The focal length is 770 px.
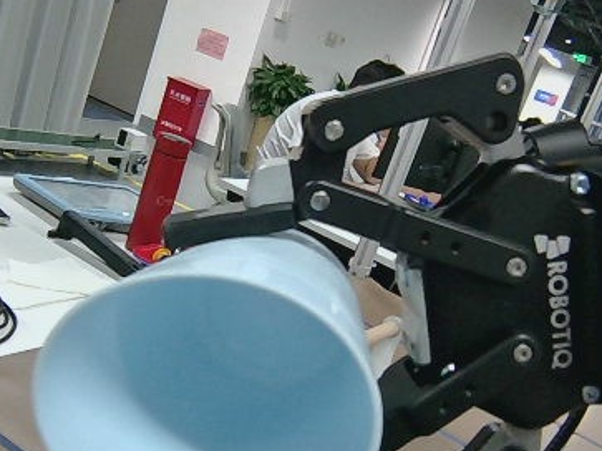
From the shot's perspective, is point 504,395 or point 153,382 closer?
point 153,382

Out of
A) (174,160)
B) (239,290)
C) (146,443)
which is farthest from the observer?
(174,160)

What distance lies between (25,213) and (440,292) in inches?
50.97

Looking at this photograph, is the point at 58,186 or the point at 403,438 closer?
the point at 403,438

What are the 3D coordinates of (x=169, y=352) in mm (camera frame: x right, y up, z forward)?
(-36, -35, 208)

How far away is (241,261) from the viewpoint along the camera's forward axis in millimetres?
174

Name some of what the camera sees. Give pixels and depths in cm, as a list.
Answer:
- cup (214, 408): 21.3 cm

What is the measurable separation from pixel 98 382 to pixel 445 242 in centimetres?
9.8

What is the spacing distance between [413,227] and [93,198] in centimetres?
137.8

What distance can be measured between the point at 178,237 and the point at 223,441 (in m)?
0.057

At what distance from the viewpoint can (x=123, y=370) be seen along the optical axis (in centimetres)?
19.4

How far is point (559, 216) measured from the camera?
0.217m

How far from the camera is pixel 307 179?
21.2 centimetres

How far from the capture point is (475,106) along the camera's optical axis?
8.37 inches

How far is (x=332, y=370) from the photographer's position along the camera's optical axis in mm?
204

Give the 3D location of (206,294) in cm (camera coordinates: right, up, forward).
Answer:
(-2.6, -1.9, 21.2)

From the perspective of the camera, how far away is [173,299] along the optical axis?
0.203 m

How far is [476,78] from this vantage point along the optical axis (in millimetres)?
211
